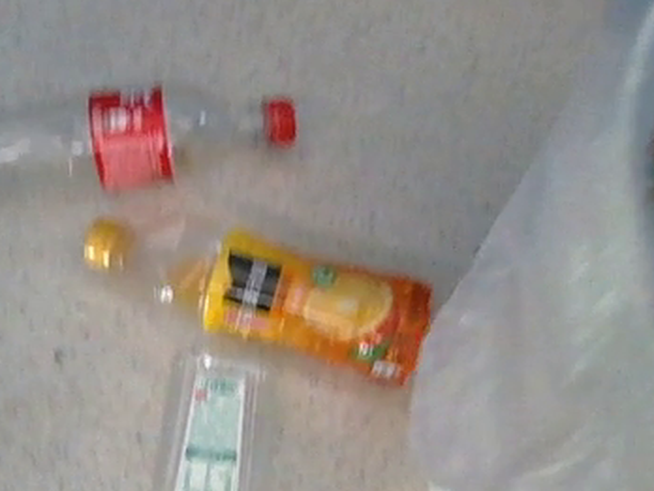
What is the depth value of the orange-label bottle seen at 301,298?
approx. 40.9 cm

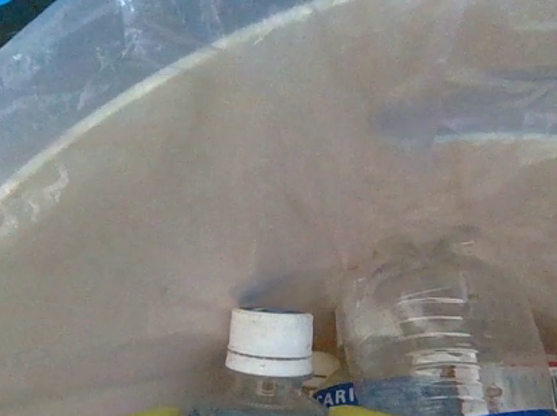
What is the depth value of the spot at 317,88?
approx. 11.0 cm

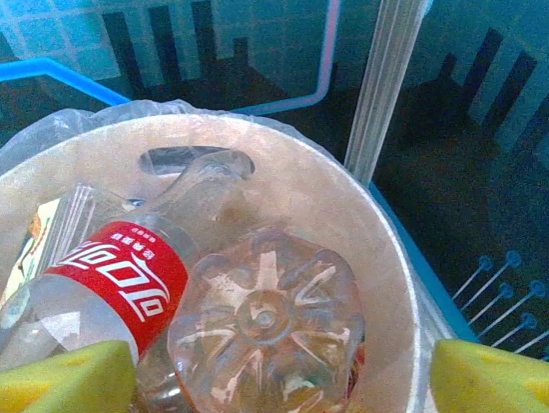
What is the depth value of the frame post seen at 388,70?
approx. 50.2 cm

